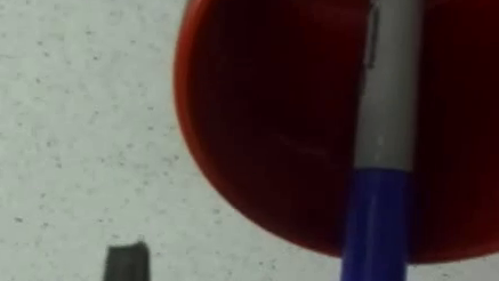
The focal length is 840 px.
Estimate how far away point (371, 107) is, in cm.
18.5
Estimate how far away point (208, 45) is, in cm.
16.9
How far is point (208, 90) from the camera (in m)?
0.175
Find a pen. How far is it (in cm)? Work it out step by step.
Position in the image: (376, 231)
Edge pixels: (355, 145), (414, 150)
Size in pixels = sqrt((414 - 355)**2 + (150 - 145)**2) = 59 px
Actual size ~ 1.3 cm
Depth = focal length * actual size / size in pixels = 840 * 1.3 / 59 = 18.5 cm
